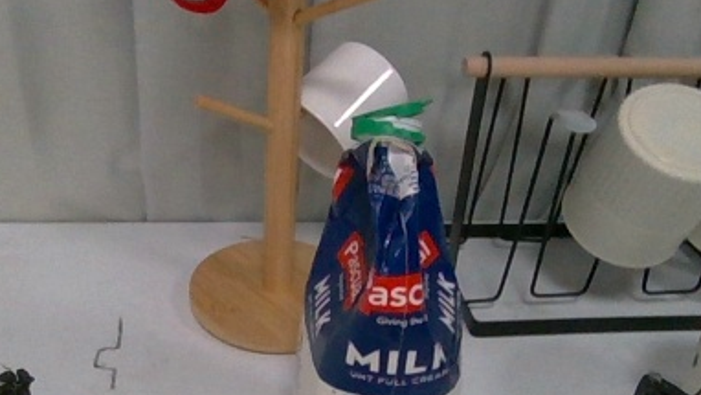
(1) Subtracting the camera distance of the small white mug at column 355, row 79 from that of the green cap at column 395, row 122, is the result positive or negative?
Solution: negative
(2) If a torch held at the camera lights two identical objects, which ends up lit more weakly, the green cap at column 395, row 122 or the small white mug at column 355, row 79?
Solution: the small white mug
